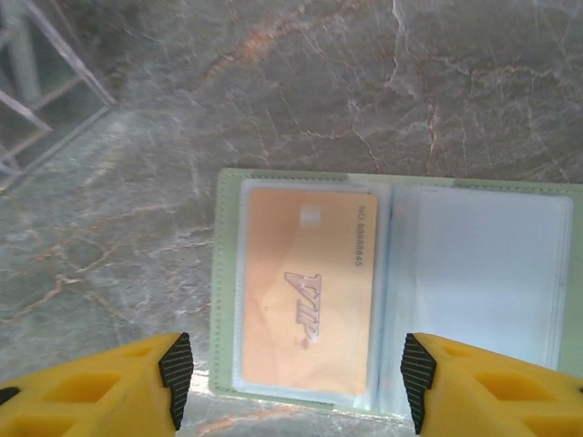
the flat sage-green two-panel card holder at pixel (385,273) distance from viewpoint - 0.150 metres
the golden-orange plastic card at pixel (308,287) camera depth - 0.153 metres
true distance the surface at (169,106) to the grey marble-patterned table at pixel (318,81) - 0.071 metres
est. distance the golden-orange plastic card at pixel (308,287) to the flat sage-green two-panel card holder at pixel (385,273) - 0.033 metres
